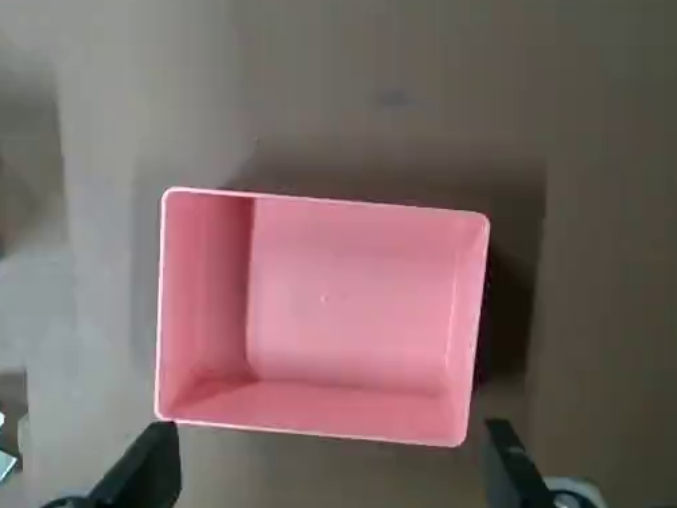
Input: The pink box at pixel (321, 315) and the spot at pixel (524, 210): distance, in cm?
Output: About 26.7 cm.
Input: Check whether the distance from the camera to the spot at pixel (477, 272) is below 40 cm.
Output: No.
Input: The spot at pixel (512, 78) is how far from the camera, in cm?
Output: About 57.3 cm.
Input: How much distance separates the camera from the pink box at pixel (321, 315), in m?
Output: About 0.624 m.
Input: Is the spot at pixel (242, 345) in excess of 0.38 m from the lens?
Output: Yes.
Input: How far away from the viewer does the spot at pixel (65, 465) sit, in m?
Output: About 0.673 m.
